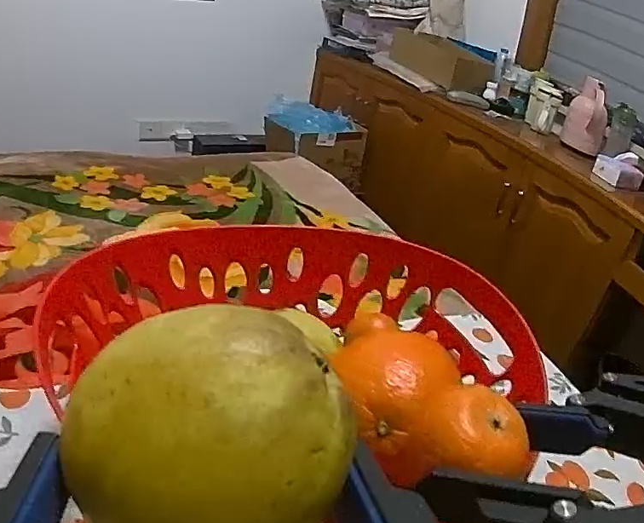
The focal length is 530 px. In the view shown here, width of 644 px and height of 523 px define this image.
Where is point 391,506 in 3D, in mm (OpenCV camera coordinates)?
(15, 44, 89)

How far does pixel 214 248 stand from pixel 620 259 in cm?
122.1

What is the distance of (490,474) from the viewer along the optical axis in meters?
0.151

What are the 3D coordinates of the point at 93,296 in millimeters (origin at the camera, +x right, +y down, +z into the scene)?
(-120, 18, 256)

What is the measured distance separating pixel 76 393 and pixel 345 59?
215.8 centimetres

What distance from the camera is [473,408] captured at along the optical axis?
164 mm

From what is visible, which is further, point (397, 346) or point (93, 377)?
point (397, 346)

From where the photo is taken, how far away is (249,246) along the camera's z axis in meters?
0.334

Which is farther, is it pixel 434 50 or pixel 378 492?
pixel 434 50

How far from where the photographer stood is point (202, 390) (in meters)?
0.083

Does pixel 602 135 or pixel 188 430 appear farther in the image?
pixel 602 135

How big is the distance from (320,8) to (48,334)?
2247mm

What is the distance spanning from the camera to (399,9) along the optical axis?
6.369 feet

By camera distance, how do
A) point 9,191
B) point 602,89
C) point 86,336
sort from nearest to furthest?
1. point 86,336
2. point 9,191
3. point 602,89

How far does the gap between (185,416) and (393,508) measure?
0.042 metres

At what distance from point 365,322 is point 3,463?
224 millimetres

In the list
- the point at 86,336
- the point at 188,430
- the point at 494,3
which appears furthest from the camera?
the point at 494,3

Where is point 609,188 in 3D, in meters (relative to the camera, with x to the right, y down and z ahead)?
(0.794, -0.207, 1.263)

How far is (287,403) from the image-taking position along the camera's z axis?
86 millimetres

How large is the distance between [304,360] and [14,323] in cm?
74.3

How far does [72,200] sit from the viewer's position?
40.99 inches

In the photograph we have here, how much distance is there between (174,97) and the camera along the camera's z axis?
2028 millimetres

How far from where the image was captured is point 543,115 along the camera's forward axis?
1593mm
